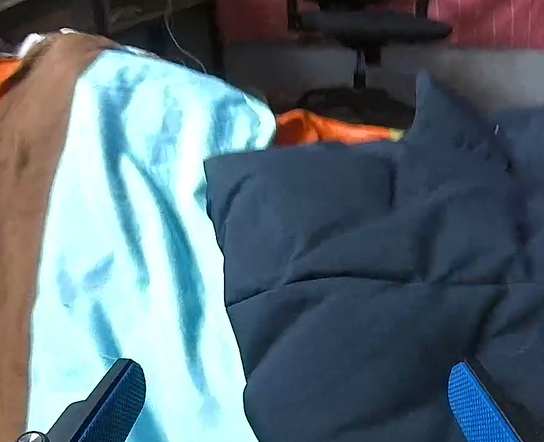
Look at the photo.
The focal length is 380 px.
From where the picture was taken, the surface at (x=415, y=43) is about 1048mm away.
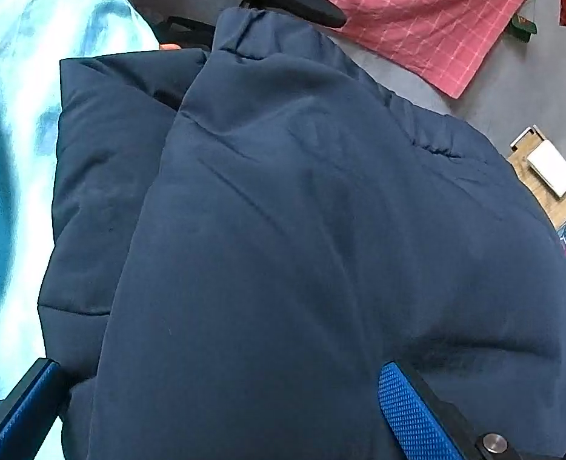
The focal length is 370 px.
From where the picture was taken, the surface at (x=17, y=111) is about 144mm away.
